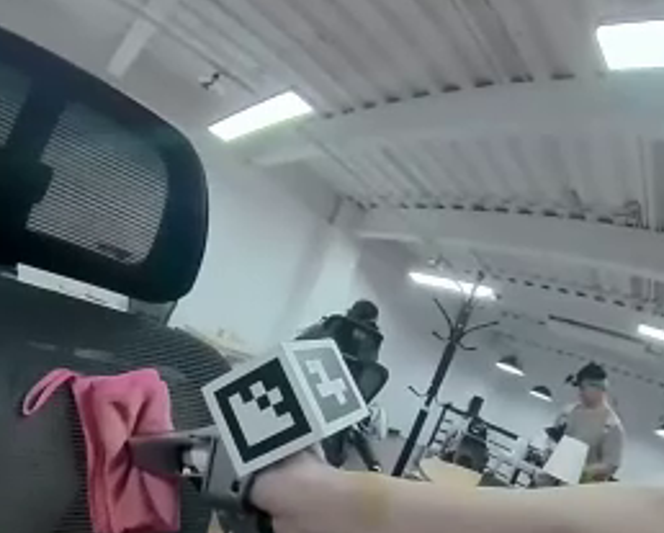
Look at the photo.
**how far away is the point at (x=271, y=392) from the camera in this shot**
Roughly 22 centimetres

